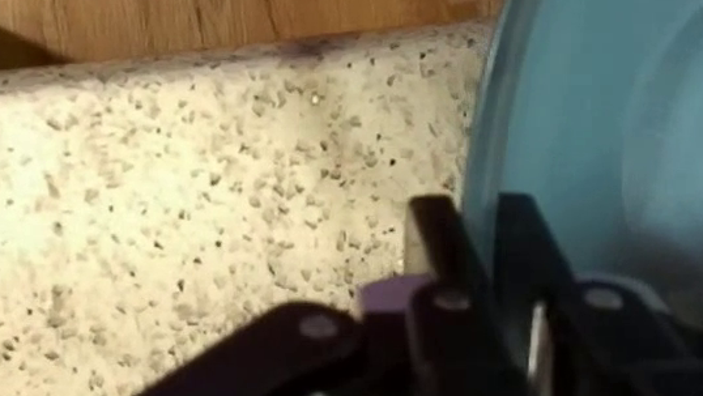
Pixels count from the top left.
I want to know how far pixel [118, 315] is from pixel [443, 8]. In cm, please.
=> Approximately 88.8 cm.
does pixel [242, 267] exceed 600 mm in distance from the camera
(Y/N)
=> N
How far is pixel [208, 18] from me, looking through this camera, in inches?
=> The camera is 42.7 in from pixel [208, 18].
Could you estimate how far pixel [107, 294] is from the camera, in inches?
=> Roughly 11.1 in.
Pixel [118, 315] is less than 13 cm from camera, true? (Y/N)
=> N
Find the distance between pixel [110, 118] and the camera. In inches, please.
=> I'd estimate 10.8 in.
